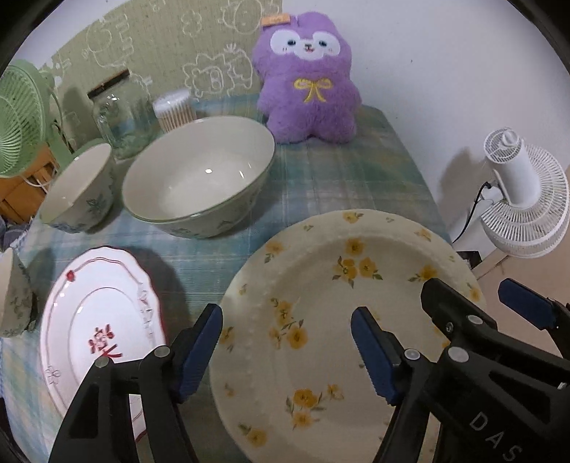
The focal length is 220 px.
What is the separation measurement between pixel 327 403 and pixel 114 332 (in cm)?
18.0

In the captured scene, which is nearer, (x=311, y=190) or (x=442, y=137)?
(x=311, y=190)

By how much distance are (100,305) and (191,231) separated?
0.128 metres

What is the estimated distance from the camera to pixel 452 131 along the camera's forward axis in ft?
1.233

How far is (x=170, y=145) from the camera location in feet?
0.594

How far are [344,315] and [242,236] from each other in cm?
10.9

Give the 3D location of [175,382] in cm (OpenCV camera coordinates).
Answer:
(-3.8, 5.1, 5.7)

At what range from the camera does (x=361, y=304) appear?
153 millimetres

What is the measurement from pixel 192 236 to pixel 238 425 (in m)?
0.132

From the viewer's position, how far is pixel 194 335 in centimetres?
8.0

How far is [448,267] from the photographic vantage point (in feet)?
0.458

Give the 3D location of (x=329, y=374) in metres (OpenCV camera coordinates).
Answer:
(0.030, 0.096, 0.127)

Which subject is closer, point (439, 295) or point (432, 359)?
point (439, 295)

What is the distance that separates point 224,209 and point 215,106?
30.5cm

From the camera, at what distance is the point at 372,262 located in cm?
16.1

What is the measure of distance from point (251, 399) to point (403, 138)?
0.525 m

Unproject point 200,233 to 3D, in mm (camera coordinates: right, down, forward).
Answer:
(-60, 1, 151)

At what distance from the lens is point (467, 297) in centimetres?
12.4

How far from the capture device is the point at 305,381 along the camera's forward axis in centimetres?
12.2

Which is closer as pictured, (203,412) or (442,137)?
(203,412)

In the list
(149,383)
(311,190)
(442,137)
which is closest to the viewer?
(149,383)

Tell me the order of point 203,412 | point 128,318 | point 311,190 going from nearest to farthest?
point 203,412, point 128,318, point 311,190

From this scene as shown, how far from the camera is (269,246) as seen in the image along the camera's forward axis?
153mm
